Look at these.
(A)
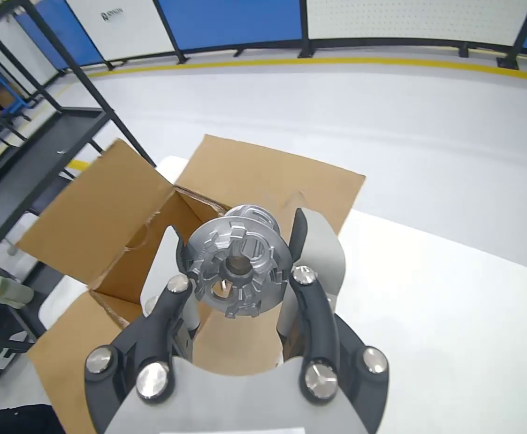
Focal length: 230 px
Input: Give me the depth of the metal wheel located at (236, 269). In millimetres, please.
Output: 114
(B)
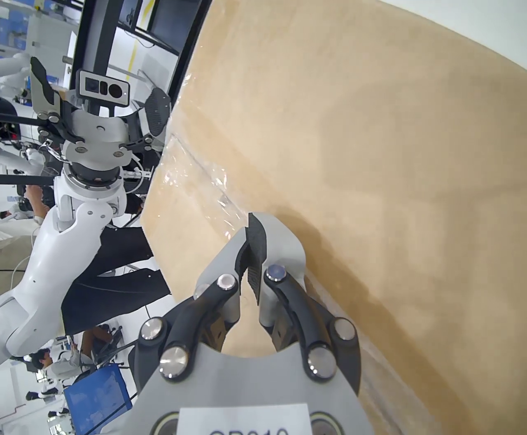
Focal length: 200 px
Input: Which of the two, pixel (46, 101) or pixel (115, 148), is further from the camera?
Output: pixel (115, 148)
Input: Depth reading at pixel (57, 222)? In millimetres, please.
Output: 307
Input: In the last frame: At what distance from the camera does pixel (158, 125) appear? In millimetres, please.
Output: 222
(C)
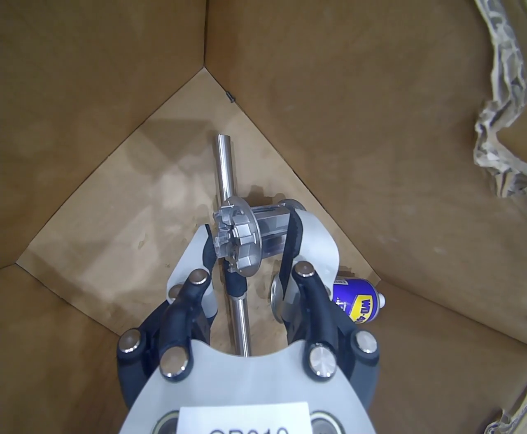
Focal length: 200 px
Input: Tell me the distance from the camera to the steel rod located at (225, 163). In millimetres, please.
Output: 159
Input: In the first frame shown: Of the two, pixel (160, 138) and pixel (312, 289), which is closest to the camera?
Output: pixel (312, 289)
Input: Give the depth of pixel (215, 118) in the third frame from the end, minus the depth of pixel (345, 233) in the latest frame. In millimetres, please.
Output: 1573
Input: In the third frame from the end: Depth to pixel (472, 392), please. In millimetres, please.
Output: 312
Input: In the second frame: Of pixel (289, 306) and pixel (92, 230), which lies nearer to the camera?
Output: pixel (289, 306)
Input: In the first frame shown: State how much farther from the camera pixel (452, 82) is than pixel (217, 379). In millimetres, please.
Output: 1473
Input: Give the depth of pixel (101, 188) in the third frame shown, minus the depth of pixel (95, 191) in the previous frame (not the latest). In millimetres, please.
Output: -126
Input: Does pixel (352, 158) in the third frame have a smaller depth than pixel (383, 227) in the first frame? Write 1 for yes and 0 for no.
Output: 1
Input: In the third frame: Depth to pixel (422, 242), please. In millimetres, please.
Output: 126
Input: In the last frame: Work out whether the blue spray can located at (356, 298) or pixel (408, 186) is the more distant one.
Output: blue spray can located at (356, 298)
